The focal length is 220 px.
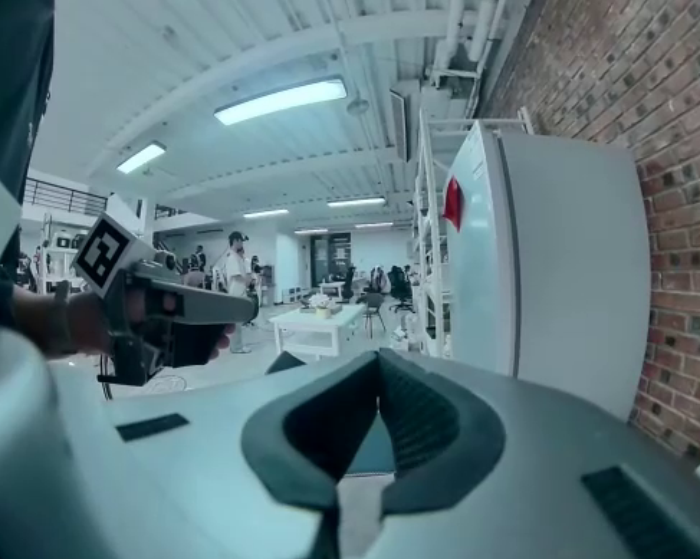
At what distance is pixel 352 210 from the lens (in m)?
4.301

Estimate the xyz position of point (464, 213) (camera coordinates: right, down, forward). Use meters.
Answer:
(0.342, -0.193, 0.568)

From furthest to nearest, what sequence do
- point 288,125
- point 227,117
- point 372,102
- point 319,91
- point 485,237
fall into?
1. point 288,125
2. point 372,102
3. point 227,117
4. point 319,91
5. point 485,237

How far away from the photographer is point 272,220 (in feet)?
15.339

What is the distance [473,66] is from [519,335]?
1824 mm

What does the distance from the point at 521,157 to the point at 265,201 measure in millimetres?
4689

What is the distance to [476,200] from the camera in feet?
1.525

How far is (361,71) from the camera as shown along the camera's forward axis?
1423 millimetres

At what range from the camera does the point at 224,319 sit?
0.217m

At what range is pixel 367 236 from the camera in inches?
177.71

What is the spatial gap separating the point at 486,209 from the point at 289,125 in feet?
8.767

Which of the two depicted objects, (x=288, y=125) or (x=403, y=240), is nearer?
(x=288, y=125)

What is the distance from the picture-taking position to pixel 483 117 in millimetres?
1386

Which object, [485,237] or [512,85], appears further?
[512,85]

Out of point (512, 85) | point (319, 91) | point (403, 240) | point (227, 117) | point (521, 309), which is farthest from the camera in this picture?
point (403, 240)

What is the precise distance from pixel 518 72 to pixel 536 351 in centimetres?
158.6

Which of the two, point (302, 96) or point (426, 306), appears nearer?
point (302, 96)

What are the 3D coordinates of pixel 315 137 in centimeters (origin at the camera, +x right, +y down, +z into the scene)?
(-49.8, -183.4, 246.9)

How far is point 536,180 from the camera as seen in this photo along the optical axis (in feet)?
1.173

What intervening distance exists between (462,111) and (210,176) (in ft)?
13.061

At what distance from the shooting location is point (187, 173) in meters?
3.061

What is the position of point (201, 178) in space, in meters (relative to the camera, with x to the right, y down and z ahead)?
(-2.750, -1.720, 3.349)

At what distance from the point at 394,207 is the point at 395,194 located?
0.277 metres
